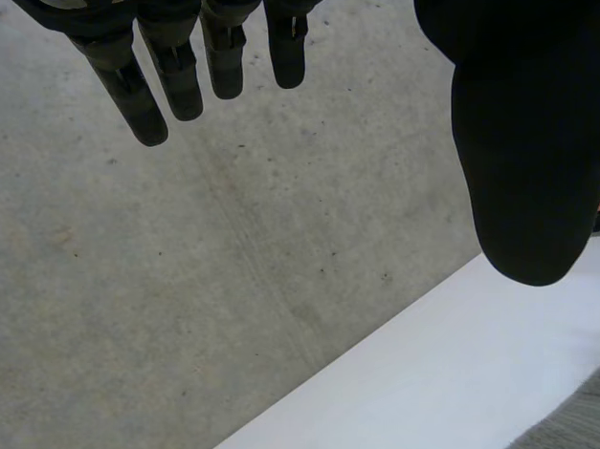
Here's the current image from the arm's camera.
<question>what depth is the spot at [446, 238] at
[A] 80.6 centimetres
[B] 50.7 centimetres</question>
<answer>[A] 80.6 centimetres</answer>
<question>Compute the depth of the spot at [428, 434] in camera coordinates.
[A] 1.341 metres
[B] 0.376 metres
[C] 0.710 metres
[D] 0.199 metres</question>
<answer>[B] 0.376 metres</answer>
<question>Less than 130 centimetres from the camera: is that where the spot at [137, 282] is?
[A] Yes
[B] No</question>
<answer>[A] Yes</answer>
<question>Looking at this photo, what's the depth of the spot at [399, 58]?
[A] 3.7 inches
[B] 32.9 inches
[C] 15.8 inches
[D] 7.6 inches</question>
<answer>[B] 32.9 inches</answer>
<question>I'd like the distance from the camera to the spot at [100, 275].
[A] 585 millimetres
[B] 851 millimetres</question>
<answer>[A] 585 millimetres</answer>
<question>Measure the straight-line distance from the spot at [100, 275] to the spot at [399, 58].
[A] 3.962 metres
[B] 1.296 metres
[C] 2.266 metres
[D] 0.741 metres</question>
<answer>[D] 0.741 metres</answer>
